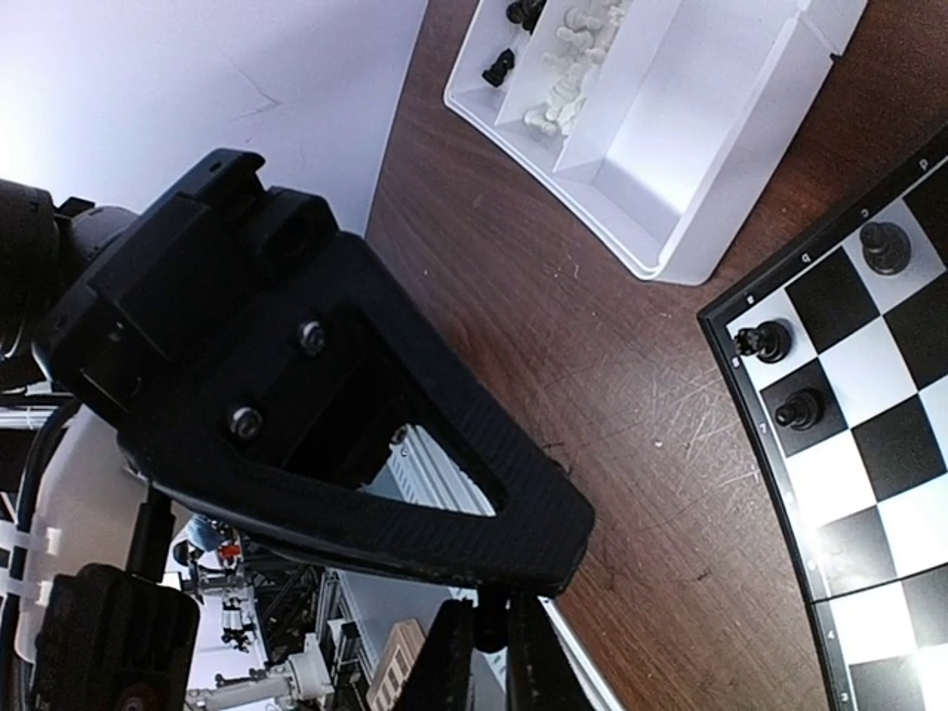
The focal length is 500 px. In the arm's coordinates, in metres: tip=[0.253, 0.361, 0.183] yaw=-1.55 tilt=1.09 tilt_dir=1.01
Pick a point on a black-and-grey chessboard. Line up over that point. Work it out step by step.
Black-and-grey chessboard: pixel (856, 477)
Going straight down, the gripper lands at: (804, 497)
Error right in the image ≈ 0.023 m
Error up in the image ≈ 0.010 m
Image right, in the arm's axes = (cos(yaw), sin(yaw)) = (cos(-1.55), sin(-1.55)) = (0.021, -1.000)
Image up, in the arm's axes = (-sin(yaw), cos(yaw)) = (1.000, 0.021)
Move = error right × image right + error up × image up = 0.023 × (0.021, -1.000) + 0.010 × (1.000, 0.021) = (0.010, -0.023) m
Goal = tip + move = (0.253, 0.361) + (0.010, -0.023) = (0.263, 0.338) m
Length of the move = √(0.010² + (-0.023)²) = 0.025 m
Already lined up (within 0.02 m)? 0.025 ≥ 0.02, so no
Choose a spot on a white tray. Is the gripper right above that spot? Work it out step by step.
White tray: pixel (702, 89)
Going straight down, the gripper lands at: (804, 497)
Error right in the image ≈ -0.033 m
Error up in the image ≈ 0.200 m
Image right, in the arm's axes = (cos(yaw), sin(yaw)) = (cos(-1.55), sin(-1.55)) = (0.021, -1.000)
Image up, in the arm's axes = (-sin(yaw), cos(yaw)) = (1.000, 0.021)
Move = error right × image right + error up × image up = -0.033 × (0.021, -1.000) + 0.200 × (1.000, 0.021) = (0.199, 0.037) m
Goal = tip + move = (0.253, 0.361) + (0.199, 0.037) = (0.452, 0.398) m
Length of the move = √(0.199² + 0.037²) = 0.202 m
Lined up (within 0.02 m)? 0.202 ≥ 0.02, so no
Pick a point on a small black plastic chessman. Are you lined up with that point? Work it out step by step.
Small black plastic chessman: pixel (768, 341)
Going straight down, the gripper lands at: (804, 497)
Error right in the image ≈ -0.010 m
Error up in the image ≈ 0.064 m
Image right, in the arm's axes = (cos(yaw), sin(yaw)) = (cos(-1.55), sin(-1.55)) = (0.021, -1.000)
Image up, in the arm's axes = (-sin(yaw), cos(yaw)) = (1.000, 0.021)
Move = error right × image right + error up × image up = -0.010 × (0.021, -1.000) + 0.064 × (1.000, 0.021) = (0.064, 0.011) m
Goal = tip + move = (0.253, 0.361) + (0.064, 0.011) = (0.317, 0.372) m
Length of the move = √(0.064² + 0.011²) = 0.065 m
Lined up (within 0.02 m)? 0.065 ≥ 0.02, so no
